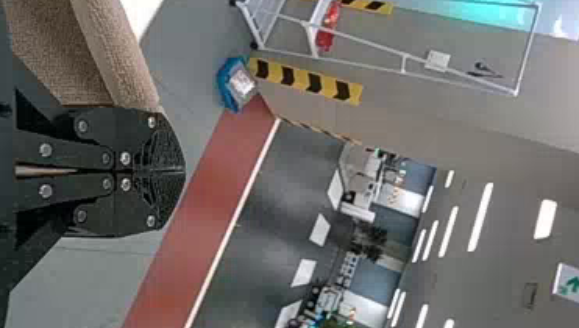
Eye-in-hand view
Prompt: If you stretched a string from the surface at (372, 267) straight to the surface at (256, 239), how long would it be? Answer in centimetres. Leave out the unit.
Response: 1157.3

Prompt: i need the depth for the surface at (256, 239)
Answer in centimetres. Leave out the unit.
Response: 373.3

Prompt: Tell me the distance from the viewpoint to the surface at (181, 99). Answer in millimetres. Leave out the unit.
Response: 1819

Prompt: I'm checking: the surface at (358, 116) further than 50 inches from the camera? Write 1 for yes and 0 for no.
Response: 1

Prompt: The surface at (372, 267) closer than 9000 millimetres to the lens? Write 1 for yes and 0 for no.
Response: 0

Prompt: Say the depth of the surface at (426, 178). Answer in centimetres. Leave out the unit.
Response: 1394.0

